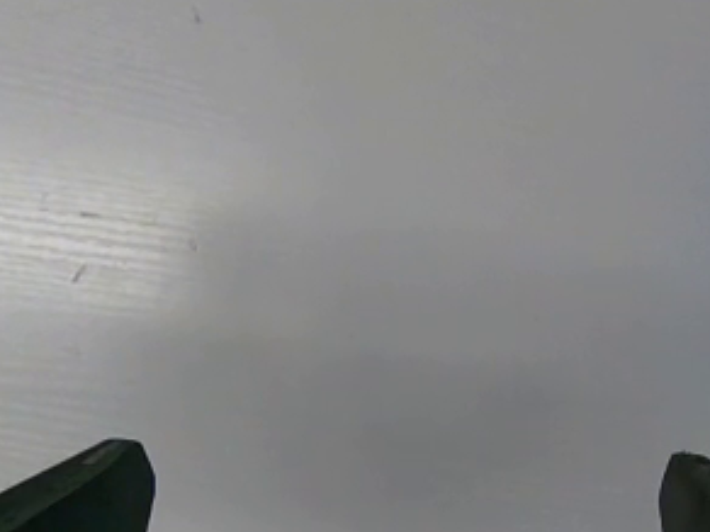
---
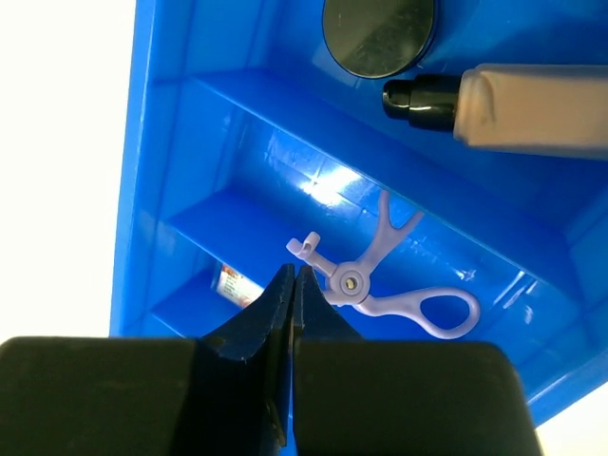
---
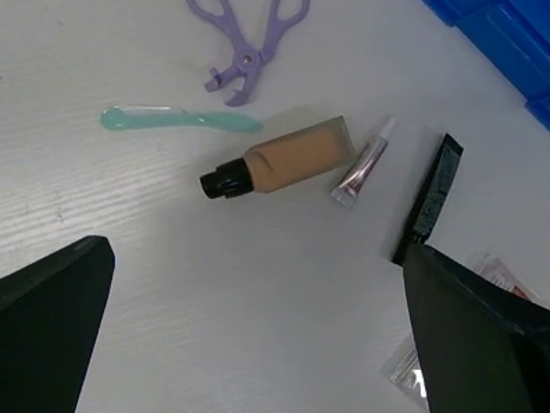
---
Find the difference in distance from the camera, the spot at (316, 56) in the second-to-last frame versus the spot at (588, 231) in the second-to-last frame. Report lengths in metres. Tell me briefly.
0.033 metres farther.
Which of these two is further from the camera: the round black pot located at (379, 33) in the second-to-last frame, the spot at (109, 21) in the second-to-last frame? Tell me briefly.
That would be the spot at (109, 21) in the second-to-last frame.
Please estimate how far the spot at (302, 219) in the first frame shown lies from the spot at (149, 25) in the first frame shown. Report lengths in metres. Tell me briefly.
Straight line: 0.102 metres.
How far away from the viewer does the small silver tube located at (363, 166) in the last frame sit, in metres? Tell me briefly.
Roughly 0.380 metres from the viewpoint.
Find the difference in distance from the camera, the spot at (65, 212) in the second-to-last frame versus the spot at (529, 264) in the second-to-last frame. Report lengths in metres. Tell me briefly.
The spot at (65, 212) in the second-to-last frame is 0.220 metres farther back.
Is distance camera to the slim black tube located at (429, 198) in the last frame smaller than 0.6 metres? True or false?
true
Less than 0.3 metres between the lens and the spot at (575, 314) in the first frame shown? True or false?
false
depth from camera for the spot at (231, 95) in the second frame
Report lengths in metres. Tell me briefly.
Roughly 0.161 metres.
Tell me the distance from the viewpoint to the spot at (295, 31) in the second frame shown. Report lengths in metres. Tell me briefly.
Looks like 0.193 metres.
